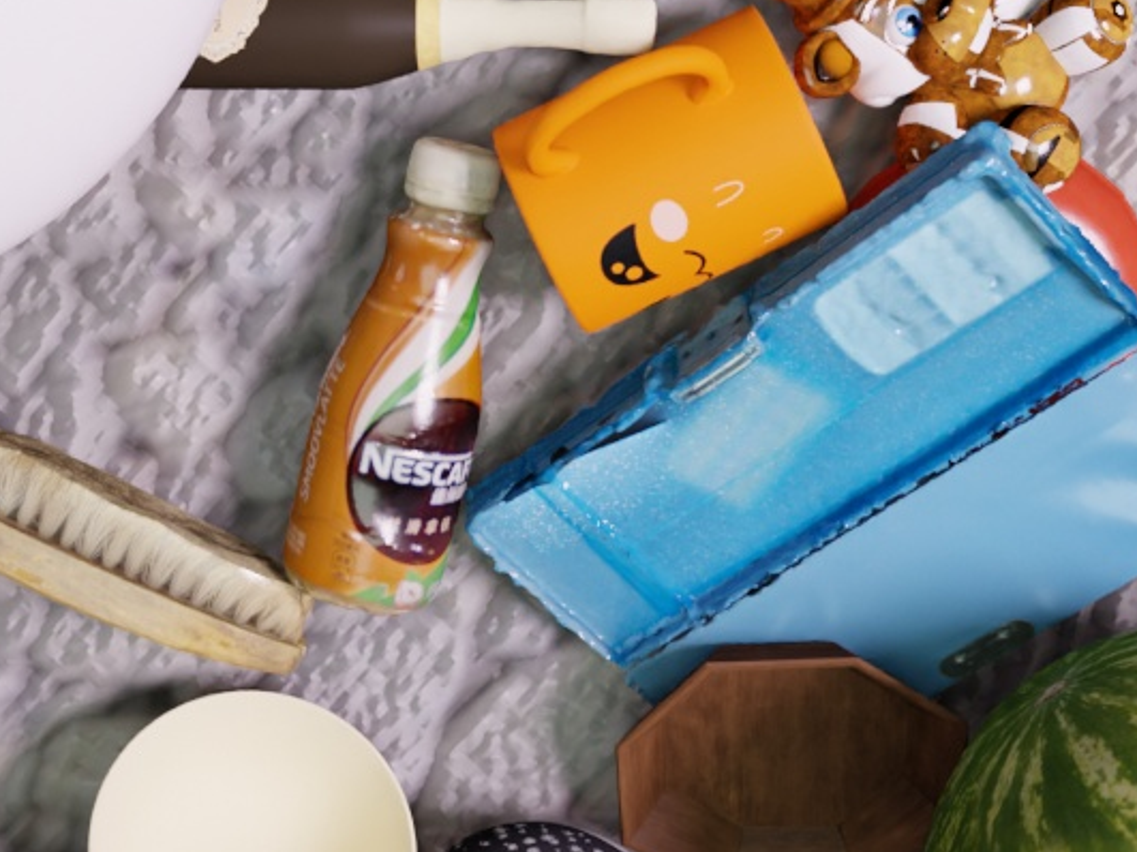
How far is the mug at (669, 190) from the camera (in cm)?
64.8
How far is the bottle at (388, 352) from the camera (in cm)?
69.7
